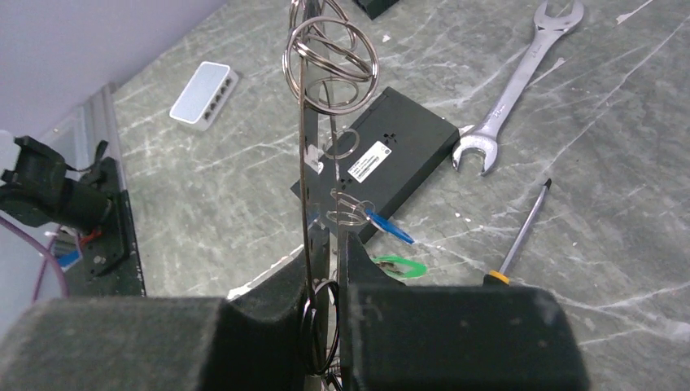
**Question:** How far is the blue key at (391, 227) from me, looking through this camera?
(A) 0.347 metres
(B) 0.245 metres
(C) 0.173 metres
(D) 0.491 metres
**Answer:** (A) 0.347 metres

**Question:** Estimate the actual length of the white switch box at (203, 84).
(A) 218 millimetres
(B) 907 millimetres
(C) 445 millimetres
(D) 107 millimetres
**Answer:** (D) 107 millimetres

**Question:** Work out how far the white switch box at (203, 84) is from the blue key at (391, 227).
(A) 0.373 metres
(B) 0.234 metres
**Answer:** (A) 0.373 metres

